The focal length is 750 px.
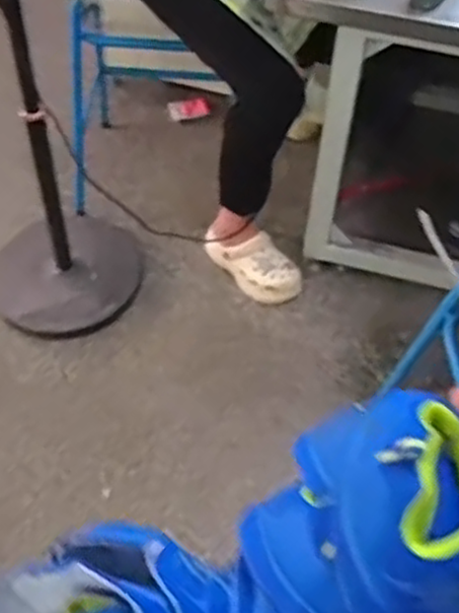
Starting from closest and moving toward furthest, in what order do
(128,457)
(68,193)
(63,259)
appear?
1. (128,457)
2. (63,259)
3. (68,193)

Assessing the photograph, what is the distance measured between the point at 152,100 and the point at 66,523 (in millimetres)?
1288

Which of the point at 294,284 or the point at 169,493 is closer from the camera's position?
the point at 169,493

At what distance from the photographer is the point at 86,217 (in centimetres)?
183.2

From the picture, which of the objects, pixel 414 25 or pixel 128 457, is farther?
pixel 128 457

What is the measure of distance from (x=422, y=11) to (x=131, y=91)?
1248 millimetres

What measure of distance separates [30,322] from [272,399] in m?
0.54

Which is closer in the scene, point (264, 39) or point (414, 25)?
point (414, 25)

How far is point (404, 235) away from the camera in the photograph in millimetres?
1903

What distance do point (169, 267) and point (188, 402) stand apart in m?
0.37

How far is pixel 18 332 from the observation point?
1626mm

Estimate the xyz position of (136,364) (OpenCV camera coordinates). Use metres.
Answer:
(-0.192, 0.117, 1.594)

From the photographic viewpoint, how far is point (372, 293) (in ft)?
5.68

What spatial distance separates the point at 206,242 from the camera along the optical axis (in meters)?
1.71

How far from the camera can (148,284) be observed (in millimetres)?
1690

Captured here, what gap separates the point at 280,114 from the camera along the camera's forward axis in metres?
1.43

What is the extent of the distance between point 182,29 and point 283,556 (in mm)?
1130

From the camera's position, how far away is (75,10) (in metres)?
1.44

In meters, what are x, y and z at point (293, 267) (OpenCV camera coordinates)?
(0.144, -0.089, 1.680)

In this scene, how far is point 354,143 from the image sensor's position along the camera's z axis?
78.53 inches

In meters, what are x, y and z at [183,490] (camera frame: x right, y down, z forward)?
(-0.082, 0.334, 1.449)

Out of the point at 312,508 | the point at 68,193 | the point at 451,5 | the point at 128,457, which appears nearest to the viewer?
the point at 312,508

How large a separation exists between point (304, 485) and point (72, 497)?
99.8cm
